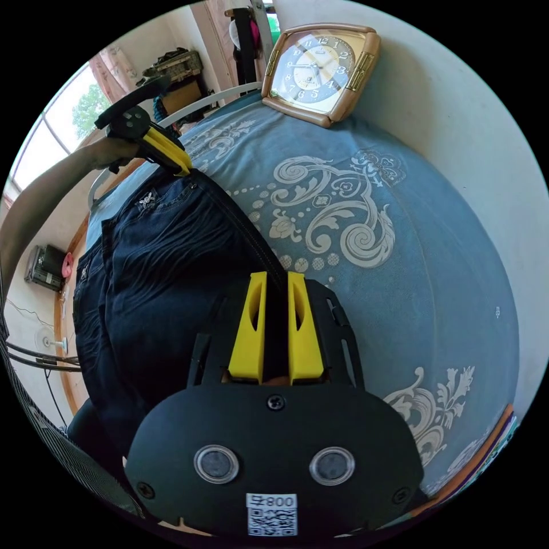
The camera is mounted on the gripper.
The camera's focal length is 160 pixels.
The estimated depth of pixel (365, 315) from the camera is 0.24 m.
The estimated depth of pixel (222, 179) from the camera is 0.38 m.
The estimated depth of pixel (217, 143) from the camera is 0.45 m.
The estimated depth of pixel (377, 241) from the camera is 0.27 m.
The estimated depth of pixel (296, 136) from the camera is 0.40 m.
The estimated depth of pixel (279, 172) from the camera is 0.36 m.
